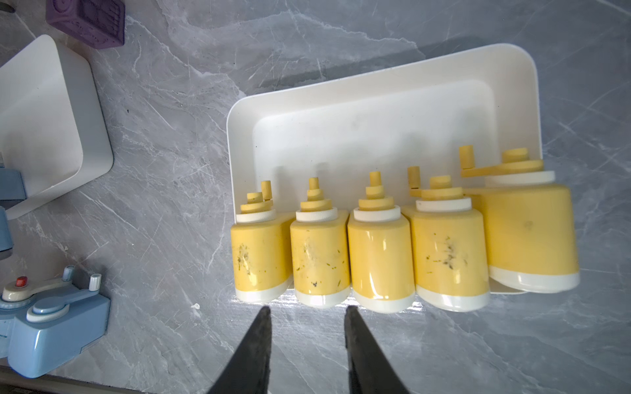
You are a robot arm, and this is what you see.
In the wrist image, what vertical offset does the dark purple block have from the end effector's pointing axis? In mm, please.
146 mm up in the tool frame.
Identify whether the dark purple block is left or right of the gripper in the image.
I'm going with left.
Determine if the end effector, advanced 500 mm along its pointing direction, would still be short of the dark purple block. Answer yes or no.
no
How much do I need to move up or down, in my own frame, to center the gripper on the white plastic tray located at (391, 119)? In mm, please.
About 48 mm up.
What is the lateral distance, with direction, from the gripper tips to the white plastic tray located at (391, 119)? In mm, please.
84 mm right or so.
how much further does the gripper need to advance to be level with the white plastic tray located at (391, 119)
In mm, please.
177 mm.
